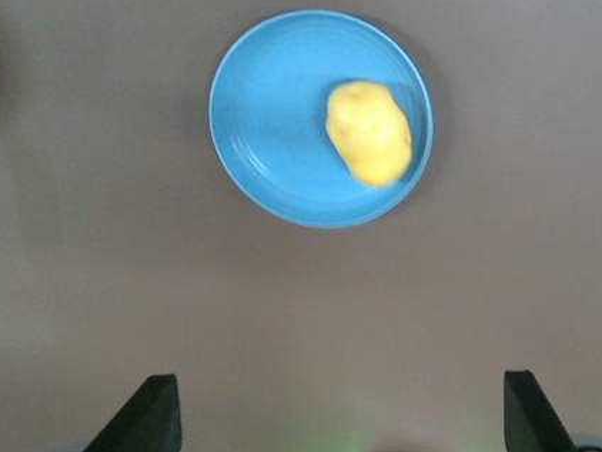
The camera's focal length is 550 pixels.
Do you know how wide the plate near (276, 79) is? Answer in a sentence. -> The plate near (276, 79) is roughly 200 mm across.
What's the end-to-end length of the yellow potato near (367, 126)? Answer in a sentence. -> The longest measurement of the yellow potato near (367, 126) is around 91 mm.
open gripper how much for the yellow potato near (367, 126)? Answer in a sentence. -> The yellow potato near (367, 126) is approximately 64 mm in width.
